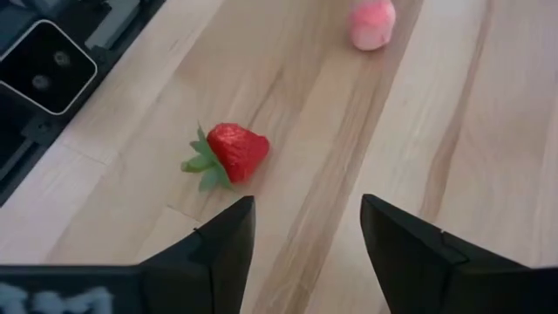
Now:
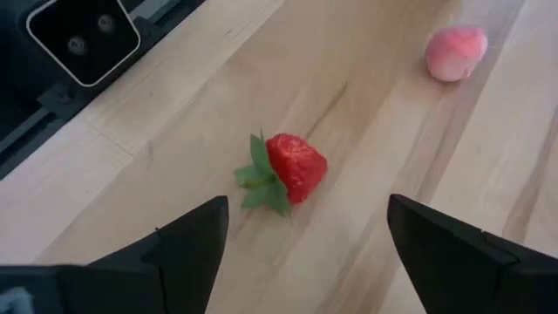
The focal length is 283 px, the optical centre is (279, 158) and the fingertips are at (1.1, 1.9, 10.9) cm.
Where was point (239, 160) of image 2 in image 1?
[190, 152]
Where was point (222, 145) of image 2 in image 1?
[179, 142]
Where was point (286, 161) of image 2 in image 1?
[223, 146]
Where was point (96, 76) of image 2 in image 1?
[64, 104]
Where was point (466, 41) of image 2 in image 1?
[373, 13]
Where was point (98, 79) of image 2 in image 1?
[67, 107]
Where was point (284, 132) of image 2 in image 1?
[225, 121]
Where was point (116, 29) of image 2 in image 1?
[72, 61]
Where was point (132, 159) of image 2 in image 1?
[107, 168]
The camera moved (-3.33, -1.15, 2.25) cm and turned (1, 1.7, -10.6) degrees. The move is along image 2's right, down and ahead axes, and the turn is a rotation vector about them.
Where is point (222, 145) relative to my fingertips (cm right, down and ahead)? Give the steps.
In image 1: (179, 142)
Lens distortion: small
Corrected for the turn = (179, 142) rotated by (-1, -1.7, 10.6) degrees = (174, 128)
Parallax in x = 174 − 222 = -48 px
Pixels from centre = 174 − 279 = -105 px
Depth = (focal length × move right − pixels from centre × move ahead) ÷ parallax = (283 × (-3.33) − (-105) × 2.25) ÷ (-48) = (-942.39 − (-236.25)) ÷ (-48) = -706.14 ÷ (-48) = 14.7 cm
Right of the camera = (x − centre x) × depth ÷ focal length = (222 − 279) × 14.7 ÷ 283 = -3.0 cm
Down from the camera = (y − centre y) × depth ÷ focal length = (145 − 158) × 14.7 ÷ 283 = -0.7 cm
Offset = (right, down, depth) − fingertips = (-3.0, -0.7, 14.7) − (1.1, 1.9, 10.9) = (-4.1, -2.6, 3.8) cm
Would closing now pinch that exact spot? no
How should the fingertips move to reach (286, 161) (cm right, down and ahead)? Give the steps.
In image 1: (223, 146)
Lens distortion: small
Corrected for the turn = (223, 146) rotated by (-1, -1.7, 10.6) degrees = (217, 140)
Parallax in x = 217 − 286 = -69 px
Pixels from centre = 217 − 279 = -62 px
Depth = (focal length × move right − pixels from centre × move ahead) ÷ parallax = (283 × (-3.33) − (-62) × 2.25) ÷ (-69) = (-942.39 − (-139.5)) ÷ (-69) = -802.89 ÷ (-69) = 11.6 cm
Right of the camera = (x − centre x) × depth ÷ focal length = (286 − 279) × 11.6 ÷ 283 = 0.3 cm
Down from the camera = (y − centre y) × depth ÷ focal length = (161 − 158) × 11.6 ÷ 283 = 0.1 cm
Offset = (right, down, depth) − fingertips = (0.3, 0.1, 11.6) − (1.1, 1.9, 10.9) = (-0.8, -1.8, 0.7) cm
Would closing now pinch that exact spot? maybe
